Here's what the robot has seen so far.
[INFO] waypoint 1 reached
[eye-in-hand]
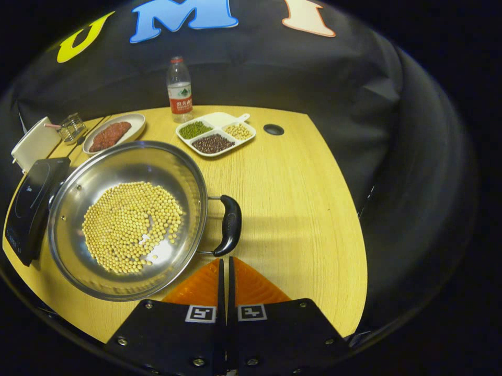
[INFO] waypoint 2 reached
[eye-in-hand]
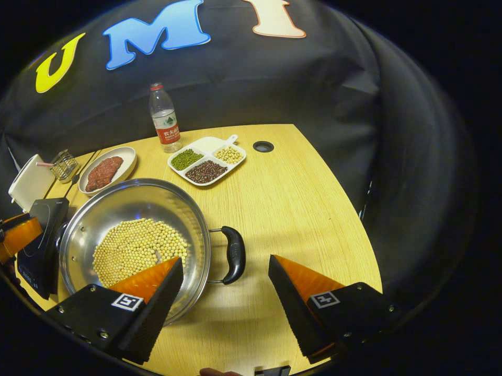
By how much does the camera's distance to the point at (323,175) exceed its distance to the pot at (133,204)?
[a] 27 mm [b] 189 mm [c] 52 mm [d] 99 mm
d
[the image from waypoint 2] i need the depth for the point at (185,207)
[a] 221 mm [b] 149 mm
a
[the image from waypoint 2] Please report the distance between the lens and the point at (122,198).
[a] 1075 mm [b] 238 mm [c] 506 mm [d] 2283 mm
b
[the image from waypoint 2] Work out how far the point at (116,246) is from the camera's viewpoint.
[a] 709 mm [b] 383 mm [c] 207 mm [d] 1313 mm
c
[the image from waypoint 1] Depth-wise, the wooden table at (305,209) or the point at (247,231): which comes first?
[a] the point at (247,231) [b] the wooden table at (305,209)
a
